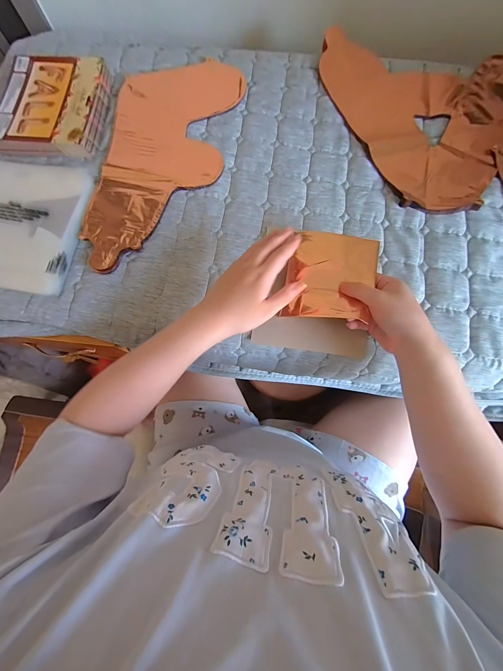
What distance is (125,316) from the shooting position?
0.406m

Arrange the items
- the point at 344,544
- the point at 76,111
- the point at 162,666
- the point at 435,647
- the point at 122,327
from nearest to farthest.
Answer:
the point at 162,666, the point at 435,647, the point at 344,544, the point at 122,327, the point at 76,111

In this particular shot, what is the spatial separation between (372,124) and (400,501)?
2.366 ft

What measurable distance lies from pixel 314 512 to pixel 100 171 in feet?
1.936

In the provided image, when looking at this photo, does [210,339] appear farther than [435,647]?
Yes

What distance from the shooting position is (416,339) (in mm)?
314

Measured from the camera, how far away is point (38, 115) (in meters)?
0.469

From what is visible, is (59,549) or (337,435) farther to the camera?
(337,435)

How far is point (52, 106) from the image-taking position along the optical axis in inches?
18.58

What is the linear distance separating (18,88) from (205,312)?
0.569m

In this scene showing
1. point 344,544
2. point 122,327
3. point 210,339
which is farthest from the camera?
point 122,327

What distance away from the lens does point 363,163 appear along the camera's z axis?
0.467m

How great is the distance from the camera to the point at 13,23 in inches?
27.43

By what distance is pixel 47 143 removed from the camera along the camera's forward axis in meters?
0.457

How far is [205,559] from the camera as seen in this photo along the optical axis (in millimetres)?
209

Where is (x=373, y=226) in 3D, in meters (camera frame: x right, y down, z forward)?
(0.197, -0.176, 0.440)

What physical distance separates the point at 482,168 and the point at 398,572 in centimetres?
59.0

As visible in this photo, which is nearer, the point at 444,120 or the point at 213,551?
the point at 213,551

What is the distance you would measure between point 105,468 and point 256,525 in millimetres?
186

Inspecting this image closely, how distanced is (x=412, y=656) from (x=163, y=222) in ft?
1.747

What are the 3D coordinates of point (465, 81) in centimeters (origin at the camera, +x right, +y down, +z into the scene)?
(38.4, -45.6, 48.8)

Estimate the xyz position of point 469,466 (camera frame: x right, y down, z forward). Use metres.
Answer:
(0.246, 0.148, 0.308)

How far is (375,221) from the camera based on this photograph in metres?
0.442
